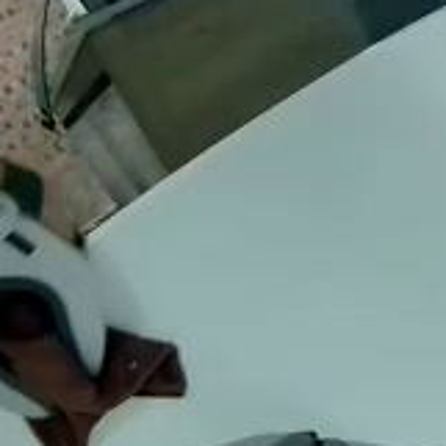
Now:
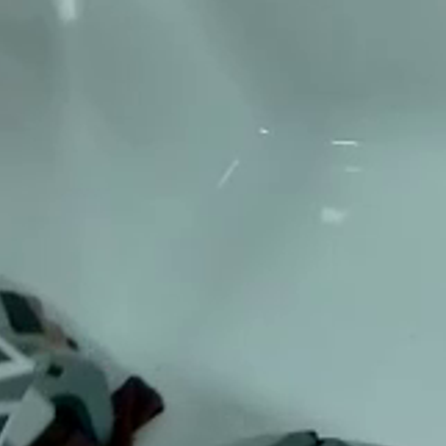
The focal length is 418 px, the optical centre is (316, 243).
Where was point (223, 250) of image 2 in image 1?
out of view
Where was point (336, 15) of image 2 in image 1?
out of view
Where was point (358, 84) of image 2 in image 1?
out of view
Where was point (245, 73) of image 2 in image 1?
out of view
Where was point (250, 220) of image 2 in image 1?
out of view
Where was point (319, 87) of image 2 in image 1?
out of view
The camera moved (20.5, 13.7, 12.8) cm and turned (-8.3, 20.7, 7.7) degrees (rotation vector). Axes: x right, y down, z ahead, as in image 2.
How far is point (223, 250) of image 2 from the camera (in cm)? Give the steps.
Same point in image 1: out of view, so can't triangulate
Estimated depth ≈ 33.6 cm
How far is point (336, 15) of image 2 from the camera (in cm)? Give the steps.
Same point in image 1: out of view, so can't triangulate
Estimated depth ≈ 30.5 cm
